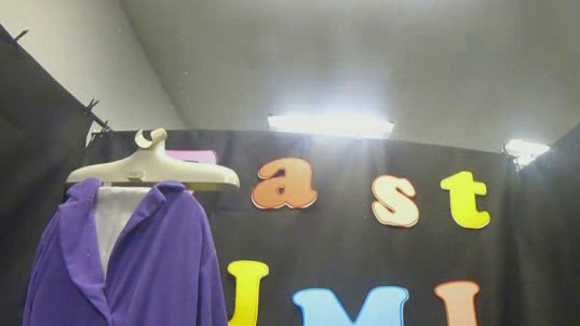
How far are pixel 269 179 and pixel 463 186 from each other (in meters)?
0.727

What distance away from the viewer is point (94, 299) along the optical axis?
0.449 meters

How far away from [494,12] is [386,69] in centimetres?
107.8

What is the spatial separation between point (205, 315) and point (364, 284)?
642 millimetres

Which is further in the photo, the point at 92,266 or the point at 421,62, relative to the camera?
the point at 421,62

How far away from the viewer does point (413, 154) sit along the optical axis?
4.441 ft

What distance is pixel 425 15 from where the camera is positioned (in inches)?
88.96

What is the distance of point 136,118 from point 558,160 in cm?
292.7

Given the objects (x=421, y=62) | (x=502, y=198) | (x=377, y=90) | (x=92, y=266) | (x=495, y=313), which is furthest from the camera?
(x=377, y=90)

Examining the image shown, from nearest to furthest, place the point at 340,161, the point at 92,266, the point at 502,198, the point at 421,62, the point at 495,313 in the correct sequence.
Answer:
the point at 92,266 → the point at 495,313 → the point at 502,198 → the point at 340,161 → the point at 421,62

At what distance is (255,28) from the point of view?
263.9cm

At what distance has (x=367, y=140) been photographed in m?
1.445

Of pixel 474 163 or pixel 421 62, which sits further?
pixel 421 62

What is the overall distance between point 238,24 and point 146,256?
2.538m

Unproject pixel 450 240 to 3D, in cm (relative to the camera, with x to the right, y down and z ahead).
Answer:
(53.2, 27.9, 105.9)

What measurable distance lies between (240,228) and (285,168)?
32.5 centimetres

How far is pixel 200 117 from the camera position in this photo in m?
3.793

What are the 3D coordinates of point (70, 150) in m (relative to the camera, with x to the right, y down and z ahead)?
(-0.967, -0.132, 1.354)

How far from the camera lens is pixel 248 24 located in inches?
102.57

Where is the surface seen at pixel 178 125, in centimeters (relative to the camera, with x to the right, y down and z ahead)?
(-122.9, -51.9, 380.1)

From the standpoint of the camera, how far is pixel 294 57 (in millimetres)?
2907

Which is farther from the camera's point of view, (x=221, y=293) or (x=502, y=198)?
(x=502, y=198)

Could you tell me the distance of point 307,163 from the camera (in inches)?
54.28
